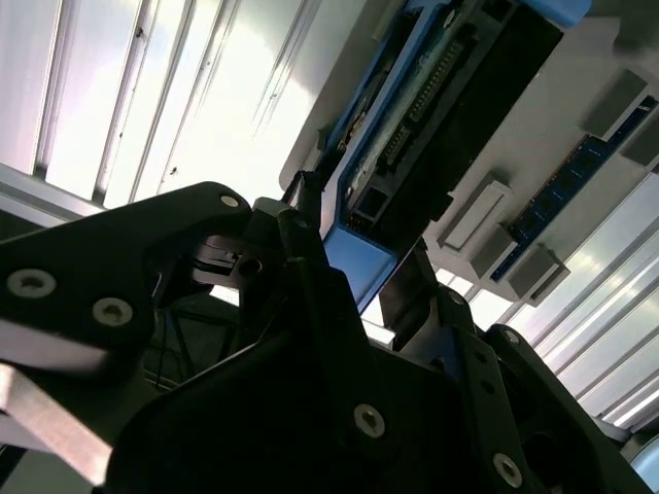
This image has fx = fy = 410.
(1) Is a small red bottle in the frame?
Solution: no
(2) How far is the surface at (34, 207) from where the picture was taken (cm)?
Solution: 27.9
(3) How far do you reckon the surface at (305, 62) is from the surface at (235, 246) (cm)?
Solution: 17.2
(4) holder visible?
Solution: yes
